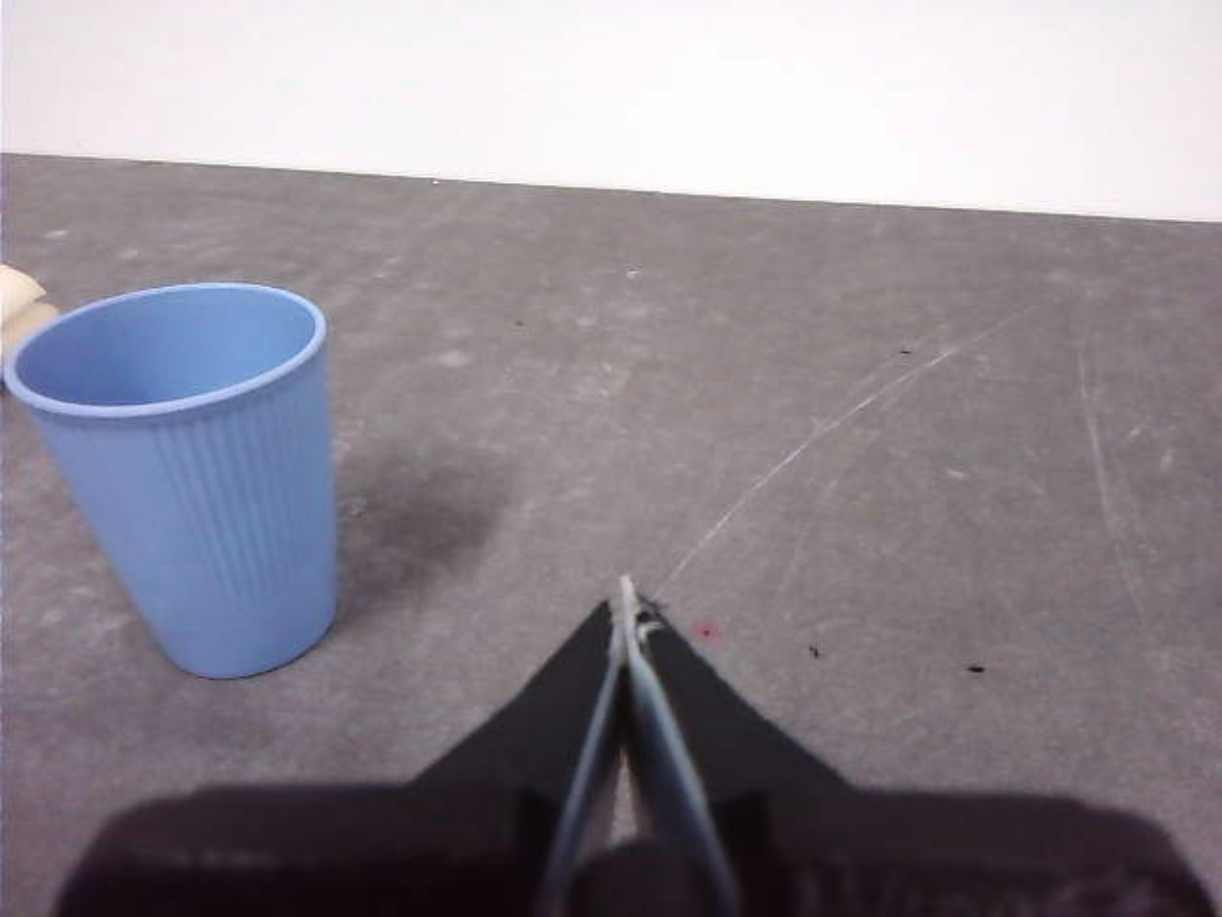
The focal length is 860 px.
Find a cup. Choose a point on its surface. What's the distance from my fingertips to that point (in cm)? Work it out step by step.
Where the fingertips would meet: at (625, 621), depth ≈ 13.4 cm
Cup: at (235, 495), depth ≈ 23.0 cm
Forward = object depth − fingertip depth = 23.0 − 13.4 = 9.6 cm
Right of the fingertips ≈ -10.4 cm
Down from the fingertips ≈ -1.5 cm
Distance = √(forward² + right² + down²) = √(9.6² + (-10.4)² + (-1.5)²) = 14.2 cm
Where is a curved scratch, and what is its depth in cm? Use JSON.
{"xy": [821, 430], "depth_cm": 41.1}
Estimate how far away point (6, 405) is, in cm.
41.8
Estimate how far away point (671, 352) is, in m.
0.479
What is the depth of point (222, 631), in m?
0.259
